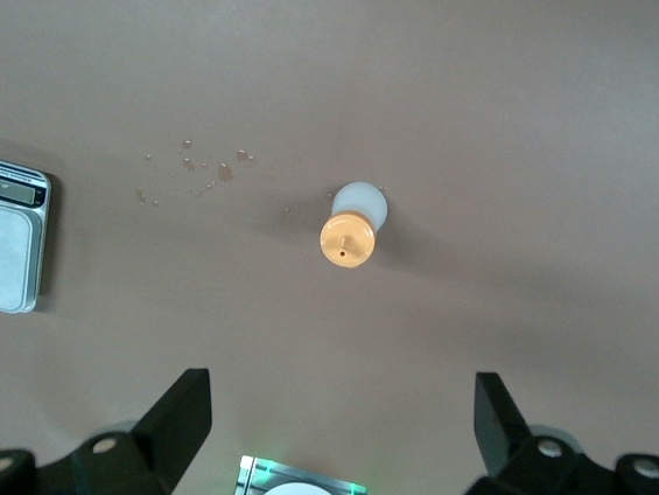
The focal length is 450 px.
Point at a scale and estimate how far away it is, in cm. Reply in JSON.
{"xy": [25, 186], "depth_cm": 58.5}
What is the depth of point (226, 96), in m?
0.569
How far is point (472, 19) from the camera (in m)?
0.536
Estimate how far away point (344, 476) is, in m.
0.682
